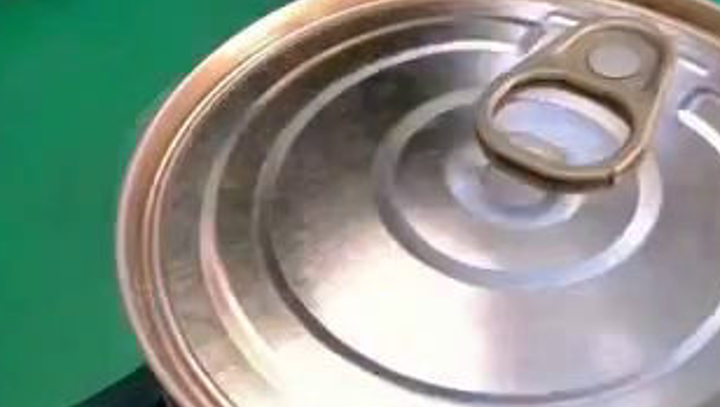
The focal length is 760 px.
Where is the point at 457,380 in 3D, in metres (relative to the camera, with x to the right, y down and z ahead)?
(0.010, 0.017, 0.073)

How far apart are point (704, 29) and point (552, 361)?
5.6 centimetres

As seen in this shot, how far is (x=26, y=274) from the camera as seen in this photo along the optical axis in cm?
25.2

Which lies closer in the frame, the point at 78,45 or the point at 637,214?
the point at 637,214

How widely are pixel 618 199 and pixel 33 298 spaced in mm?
210

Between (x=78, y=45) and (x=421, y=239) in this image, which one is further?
(x=78, y=45)

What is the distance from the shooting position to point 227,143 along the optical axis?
0.307 ft

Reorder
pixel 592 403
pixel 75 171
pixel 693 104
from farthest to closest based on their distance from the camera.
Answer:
pixel 75 171 > pixel 693 104 > pixel 592 403

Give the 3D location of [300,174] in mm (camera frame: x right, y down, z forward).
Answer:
(-7, -3, 90)

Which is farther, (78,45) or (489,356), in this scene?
(78,45)

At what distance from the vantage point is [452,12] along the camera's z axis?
0.107 meters

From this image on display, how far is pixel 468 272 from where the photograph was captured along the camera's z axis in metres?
0.080

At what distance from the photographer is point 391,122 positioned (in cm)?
9.4

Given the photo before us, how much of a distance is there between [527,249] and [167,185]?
0.042 m

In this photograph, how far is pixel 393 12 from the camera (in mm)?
107

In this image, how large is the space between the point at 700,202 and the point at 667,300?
0.047 feet

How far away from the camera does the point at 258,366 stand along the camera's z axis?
2.97 inches

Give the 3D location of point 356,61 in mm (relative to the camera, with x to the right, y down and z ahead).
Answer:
(0, -19, 102)

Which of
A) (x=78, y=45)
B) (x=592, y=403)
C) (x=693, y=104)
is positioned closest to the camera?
(x=592, y=403)

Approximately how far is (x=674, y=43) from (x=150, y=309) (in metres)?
0.075

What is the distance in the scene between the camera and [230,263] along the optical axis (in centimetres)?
8.3

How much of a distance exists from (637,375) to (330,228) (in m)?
0.036

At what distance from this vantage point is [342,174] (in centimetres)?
9.0
